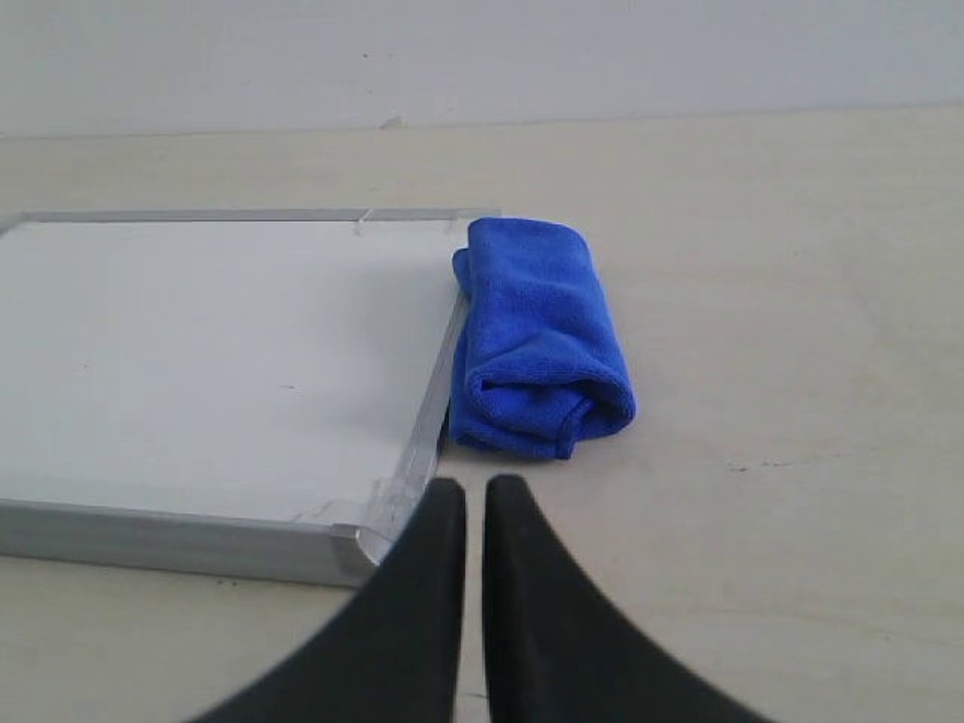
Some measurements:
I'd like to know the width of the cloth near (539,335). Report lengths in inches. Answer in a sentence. The true width of the cloth near (539,335) is 3.2 inches.
